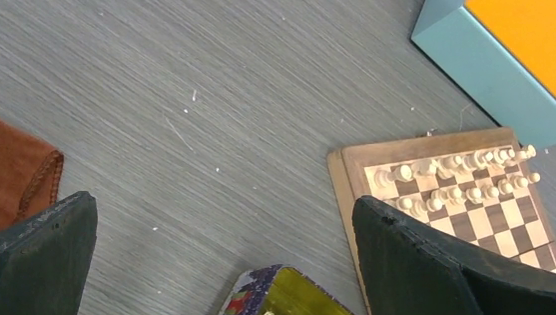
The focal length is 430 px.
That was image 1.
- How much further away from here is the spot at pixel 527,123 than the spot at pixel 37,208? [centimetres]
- 30.5 cm.
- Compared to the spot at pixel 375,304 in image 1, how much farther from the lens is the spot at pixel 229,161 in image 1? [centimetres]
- 23.3 cm.
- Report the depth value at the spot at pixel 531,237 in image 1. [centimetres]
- 51.7 cm.
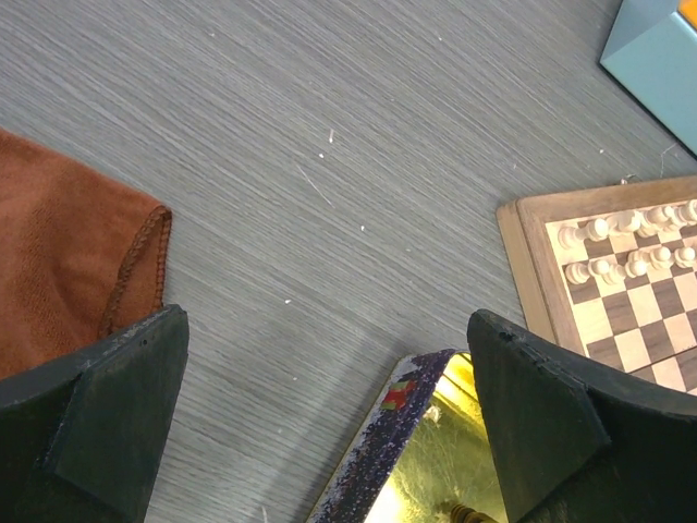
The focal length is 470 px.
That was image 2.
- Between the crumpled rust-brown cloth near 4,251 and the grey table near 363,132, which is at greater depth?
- The grey table.
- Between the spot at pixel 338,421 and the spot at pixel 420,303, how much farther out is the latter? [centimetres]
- 4.2 cm.
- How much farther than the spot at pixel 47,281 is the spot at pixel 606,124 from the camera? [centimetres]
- 25.4 cm.
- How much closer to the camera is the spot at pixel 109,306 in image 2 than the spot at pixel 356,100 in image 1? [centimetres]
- 24.7 cm.
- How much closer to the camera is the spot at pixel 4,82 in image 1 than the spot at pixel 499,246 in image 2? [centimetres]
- 7.7 cm.
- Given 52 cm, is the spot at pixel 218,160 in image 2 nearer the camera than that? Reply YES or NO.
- YES.
